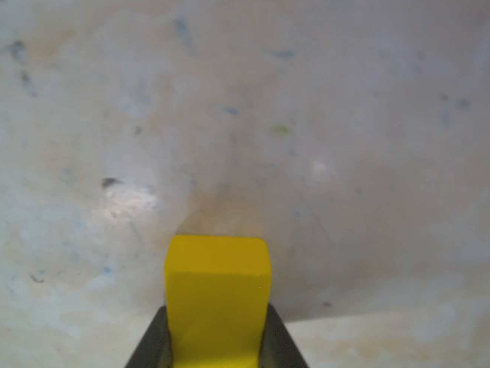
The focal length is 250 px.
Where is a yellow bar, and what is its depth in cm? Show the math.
Location: (219, 271)
Endpoints: (167, 306), (266, 306)
Size in the image = 266 - 167 = 99 px
Real size ≈ 2.9 cm
Distance from the camera = focal length · real size / size in the image = 250 · 2.9 / 99 = 7.3 cm
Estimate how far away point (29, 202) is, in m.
0.076
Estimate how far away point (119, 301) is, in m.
0.091
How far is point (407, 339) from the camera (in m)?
0.091
